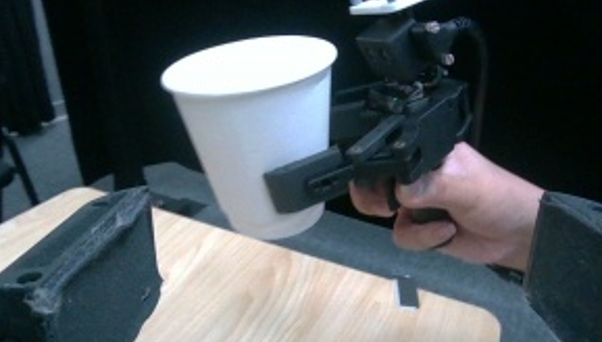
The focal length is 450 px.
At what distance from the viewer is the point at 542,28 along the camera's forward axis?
87.8 centimetres

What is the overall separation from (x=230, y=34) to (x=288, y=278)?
3.124 ft

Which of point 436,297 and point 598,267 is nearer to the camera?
point 598,267

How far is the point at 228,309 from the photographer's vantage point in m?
0.454

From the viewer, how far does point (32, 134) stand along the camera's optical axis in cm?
227.9

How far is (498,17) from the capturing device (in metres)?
0.910

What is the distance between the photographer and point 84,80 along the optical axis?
1.411 metres

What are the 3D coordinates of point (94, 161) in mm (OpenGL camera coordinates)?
(-700, 31, -1526)

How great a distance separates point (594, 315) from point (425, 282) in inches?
56.50

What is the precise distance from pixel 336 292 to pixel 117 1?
1.232m

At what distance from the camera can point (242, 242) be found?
560mm

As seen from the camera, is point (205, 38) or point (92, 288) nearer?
point (92, 288)

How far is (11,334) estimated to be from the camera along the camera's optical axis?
61 mm

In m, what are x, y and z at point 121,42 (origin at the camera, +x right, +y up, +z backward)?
(-0.552, 0.393, -1.405)

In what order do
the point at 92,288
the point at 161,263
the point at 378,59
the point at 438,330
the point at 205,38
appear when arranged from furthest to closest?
the point at 205,38
the point at 161,263
the point at 438,330
the point at 378,59
the point at 92,288

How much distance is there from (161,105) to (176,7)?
348 mm

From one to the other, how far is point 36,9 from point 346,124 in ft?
7.878

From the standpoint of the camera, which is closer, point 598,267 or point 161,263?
point 598,267

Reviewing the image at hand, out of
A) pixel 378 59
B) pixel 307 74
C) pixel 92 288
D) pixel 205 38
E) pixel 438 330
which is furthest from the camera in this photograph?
pixel 205 38

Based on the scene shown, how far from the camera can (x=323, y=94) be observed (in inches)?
8.72

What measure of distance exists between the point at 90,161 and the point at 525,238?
1.492 meters

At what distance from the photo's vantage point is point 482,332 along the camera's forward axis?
1.452 feet

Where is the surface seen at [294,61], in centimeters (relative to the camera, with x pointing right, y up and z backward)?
(-0.4, 6.1, -25.7)
